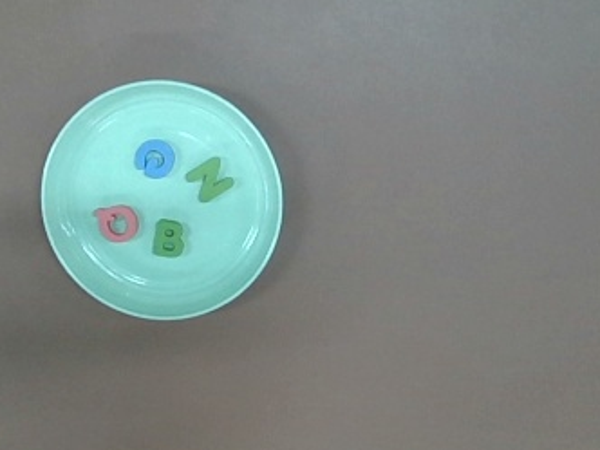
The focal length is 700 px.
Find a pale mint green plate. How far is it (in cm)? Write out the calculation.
Pixel: (165, 239)
Opposite edges: (42, 200), (281, 200)
Size in pixels = 281 - 42 = 239 px
Real size ≈ 19.7 cm
Depth = focal length · real size / size in pixels = 700 · 19.7 / 239 = 57.7 cm
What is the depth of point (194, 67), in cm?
57.2
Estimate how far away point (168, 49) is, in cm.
56.9
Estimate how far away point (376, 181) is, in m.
0.60
